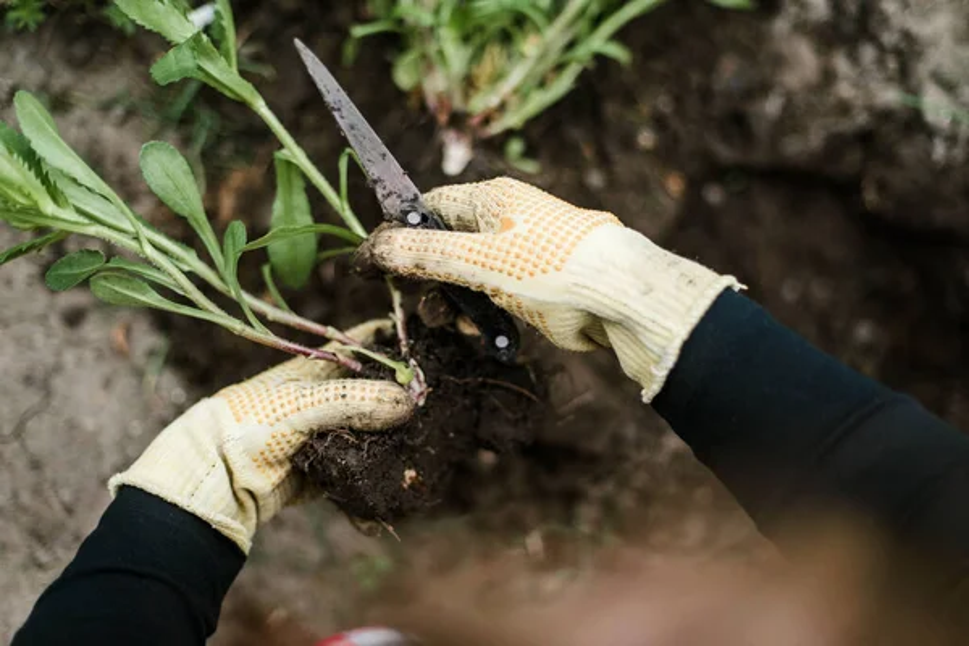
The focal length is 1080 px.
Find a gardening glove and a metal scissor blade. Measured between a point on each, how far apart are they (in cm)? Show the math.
Gardening glove: at (561, 272), depth ≈ 59.9 cm
Metal scissor blade: at (364, 142), depth ≈ 63.2 cm
Gap across the image ≈ 13.7 cm
Depth gap = 63.2 - 59.9 = 3.3 cm
Straight-line distance = √(gap across the image² + depth gap²) = √(13.7² + 3.3²) = 14.1 cm
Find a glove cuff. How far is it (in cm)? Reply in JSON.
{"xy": [646, 301], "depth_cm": 58.3}
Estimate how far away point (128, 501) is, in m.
0.627
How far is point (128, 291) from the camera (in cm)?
63.5
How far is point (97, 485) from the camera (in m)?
0.806
